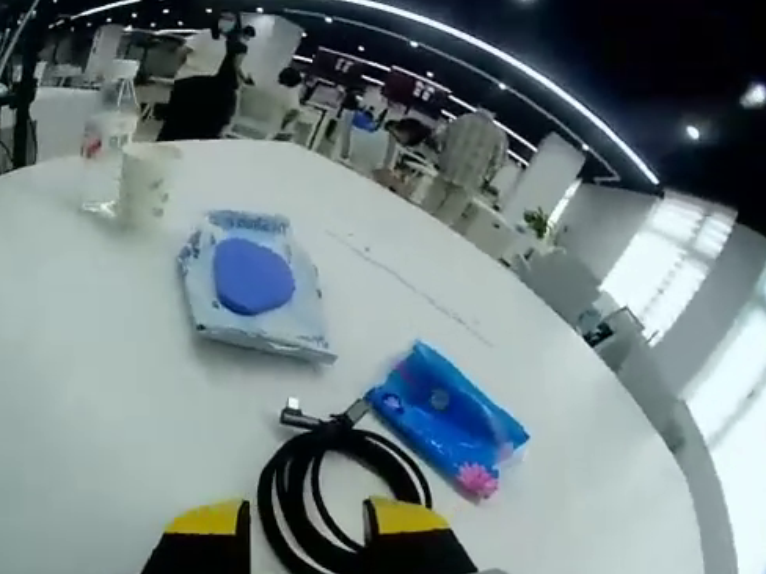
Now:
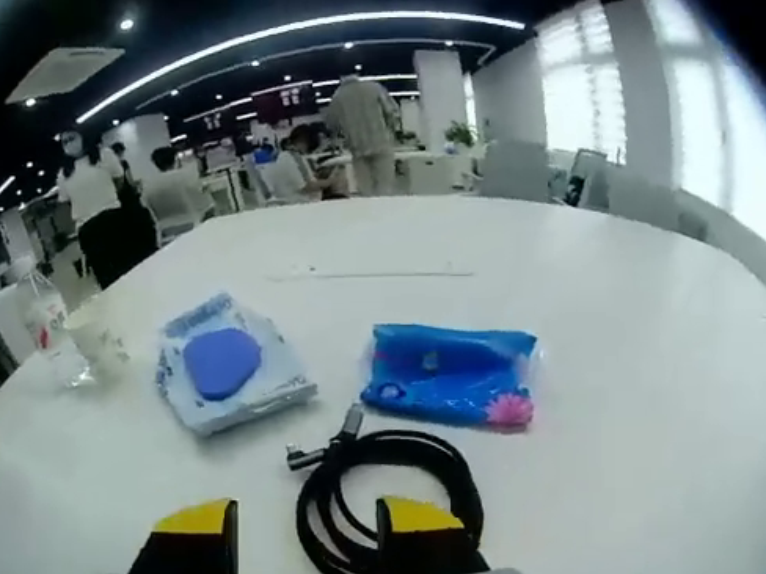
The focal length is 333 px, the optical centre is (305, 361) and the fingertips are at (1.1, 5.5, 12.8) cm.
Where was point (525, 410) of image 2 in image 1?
[488, 487]
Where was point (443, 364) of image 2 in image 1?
[447, 409]
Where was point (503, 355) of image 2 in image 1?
[496, 433]
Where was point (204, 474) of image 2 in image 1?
[190, 379]
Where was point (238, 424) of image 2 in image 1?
[244, 347]
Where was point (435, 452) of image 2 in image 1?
[407, 477]
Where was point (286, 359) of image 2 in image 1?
[315, 314]
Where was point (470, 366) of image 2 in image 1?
[466, 424]
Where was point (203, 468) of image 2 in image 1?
[191, 371]
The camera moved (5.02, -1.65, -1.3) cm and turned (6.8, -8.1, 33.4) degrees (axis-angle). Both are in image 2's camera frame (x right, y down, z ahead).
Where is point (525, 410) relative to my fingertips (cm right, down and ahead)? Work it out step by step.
In image 1: (488, 487)
Lens distortion: too large to triangulate
Depth by eye ≈ 19.5 cm
Right of the camera ≈ 15.4 cm
Down from the camera ≈ 3.4 cm
From the fingertips = (right, down, depth) − fingertips = (15.4, 3.4, 19.5) − (1.1, 5.5, 12.8) = (14.3, -2.1, 6.7) cm
If I closed now, would that point be between the fingertips? no
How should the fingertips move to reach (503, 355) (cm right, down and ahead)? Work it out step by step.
In image 1: (496, 433)
Lens distortion: too large to triangulate
Depth by eye ≈ 22.1 cm
Right of the camera ≈ 15.0 cm
Down from the camera ≈ -0.5 cm
From the fingertips = (right, down, depth) − fingertips = (15.0, -0.5, 22.1) − (1.1, 5.5, 12.8) = (13.9, -6.0, 9.3) cm
If I closed now, would that point be between the fingertips? no
